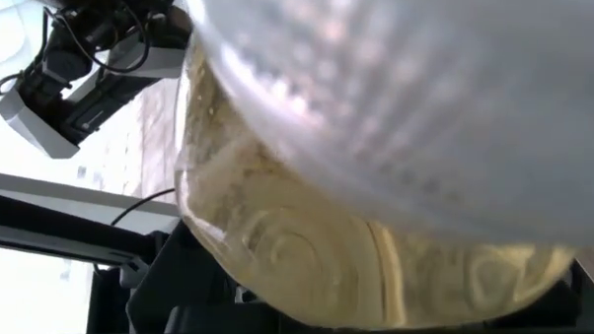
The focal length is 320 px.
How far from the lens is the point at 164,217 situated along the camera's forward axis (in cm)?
209.8

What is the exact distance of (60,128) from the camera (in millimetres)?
593

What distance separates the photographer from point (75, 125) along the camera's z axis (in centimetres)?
59.6

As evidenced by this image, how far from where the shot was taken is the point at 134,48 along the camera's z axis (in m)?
0.506
